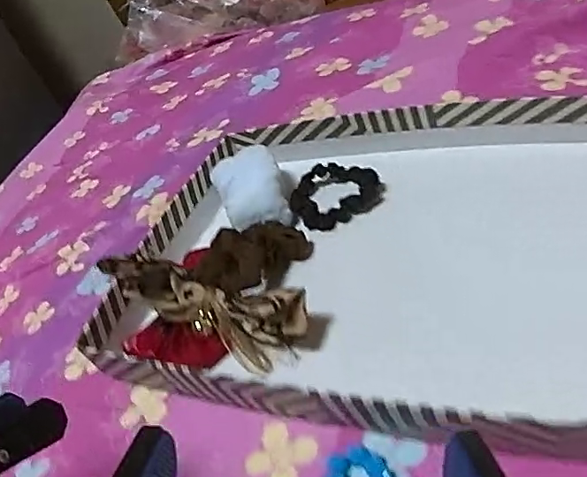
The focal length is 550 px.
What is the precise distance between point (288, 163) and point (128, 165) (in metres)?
0.26

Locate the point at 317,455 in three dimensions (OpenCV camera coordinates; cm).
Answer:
(1.1, 10.2, 24.1)

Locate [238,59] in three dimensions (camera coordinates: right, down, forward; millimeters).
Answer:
(-80, -260, 752)

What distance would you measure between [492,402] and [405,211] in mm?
151

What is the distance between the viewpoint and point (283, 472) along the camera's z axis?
0.24m

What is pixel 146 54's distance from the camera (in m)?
1.01

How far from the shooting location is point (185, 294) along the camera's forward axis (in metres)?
0.32

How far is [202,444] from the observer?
27.4cm

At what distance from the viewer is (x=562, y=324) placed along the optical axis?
235mm

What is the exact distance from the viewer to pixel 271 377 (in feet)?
0.94

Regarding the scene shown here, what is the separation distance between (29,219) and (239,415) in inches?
20.05

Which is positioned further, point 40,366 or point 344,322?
point 40,366

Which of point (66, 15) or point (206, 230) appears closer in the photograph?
point (206, 230)

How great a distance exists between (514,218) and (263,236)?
5.93 inches

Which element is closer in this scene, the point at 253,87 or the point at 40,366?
the point at 40,366

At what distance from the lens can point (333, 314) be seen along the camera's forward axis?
304mm

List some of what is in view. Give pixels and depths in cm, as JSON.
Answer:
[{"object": "striped tray", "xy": [400, 411], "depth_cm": 20.2}]

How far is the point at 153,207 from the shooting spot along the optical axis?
0.47 metres
